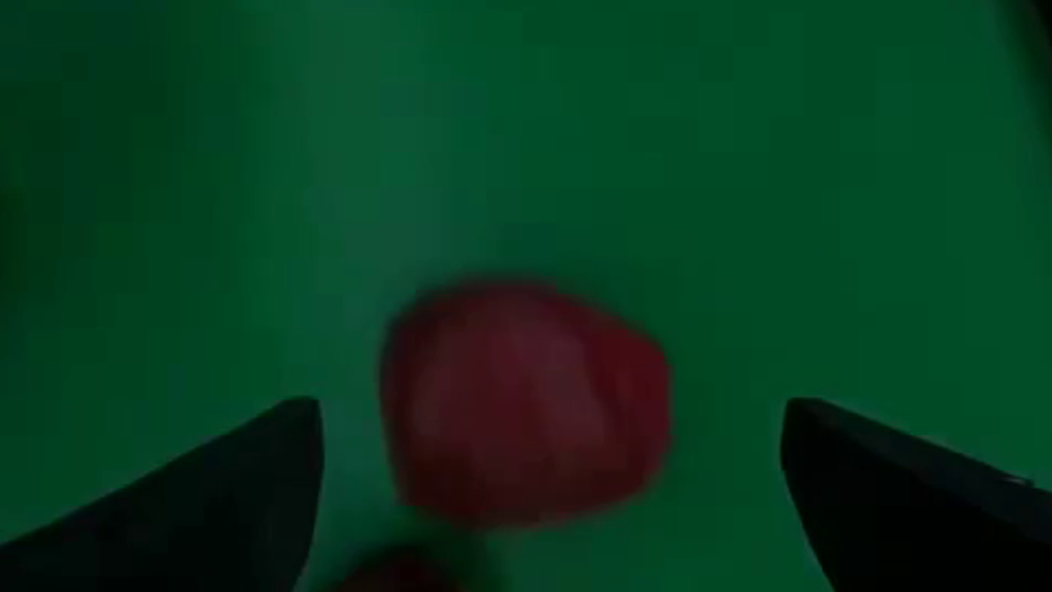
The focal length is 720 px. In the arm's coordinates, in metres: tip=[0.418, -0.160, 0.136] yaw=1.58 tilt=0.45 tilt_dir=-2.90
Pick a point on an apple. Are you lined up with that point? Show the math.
Apple: pixel (524, 403)
Going straight down, the gripper lands at: (567, 395)
Error right in the picture ≈ -0.012 m
Error up in the picture ≈ -0.002 m
Picture right, in the arm's axes = (cos(yaw), sin(yaw)) = (cos(1.58), sin(1.58)) = (-0.009, 1.000)
Picture up, in the arm's axes = (-sin(yaw), cos(yaw)) = (-1.000, -0.009)
Move = error right · picture right + error up · picture up = -0.012 · (-0.009, 1.000) + (-0.002) · (-1.000, -0.009) = (0.002, -0.012) m
New position = tip + move = (0.418, -0.160) + (0.002, -0.012) = (0.420, -0.172) m
Length of the move = √(0.002² + (-0.012)²) = 0.012 m
Lined up (within 0.02 m)? 0.012 < 0.02, so yes
